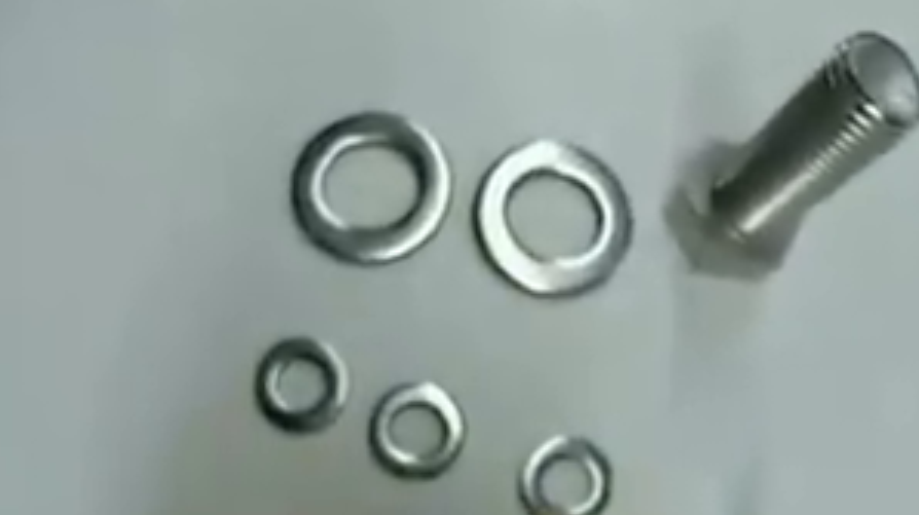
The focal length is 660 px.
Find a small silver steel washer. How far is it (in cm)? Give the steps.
Position in the image: (291, 353)
Opposite edges: (302, 337), (302, 433)
Size in the image = 433 - 337 = 96 px
Real size: about 2.0 cm
Depth = focal length * real size / size in the image = 660 * 2.0 / 96 = 13.8 cm
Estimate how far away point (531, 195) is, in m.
0.144
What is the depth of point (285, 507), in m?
0.124
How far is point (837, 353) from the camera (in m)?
0.133
